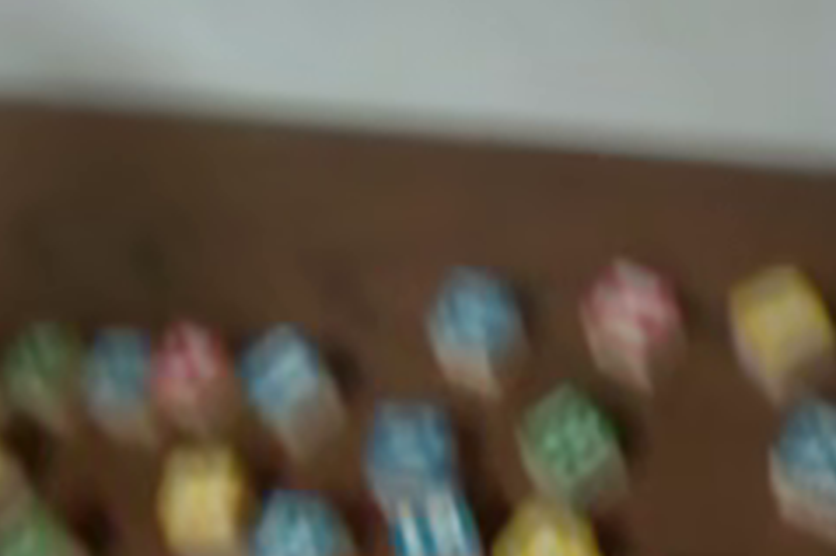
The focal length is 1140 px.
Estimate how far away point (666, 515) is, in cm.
45.2
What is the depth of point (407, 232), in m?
0.570
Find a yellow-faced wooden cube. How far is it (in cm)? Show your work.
Position in the image: (201, 480)
Endpoints: (159, 508), (250, 508)
Span in the image = 250 - 159 = 91 px
Physical span ≈ 3.9 cm
Depth = focal length * physical span / span in the image = 1140 * 3.9 / 91 = 48.9 cm
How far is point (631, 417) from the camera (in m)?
0.481
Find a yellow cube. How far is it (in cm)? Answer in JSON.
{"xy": [543, 550], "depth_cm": 43.8}
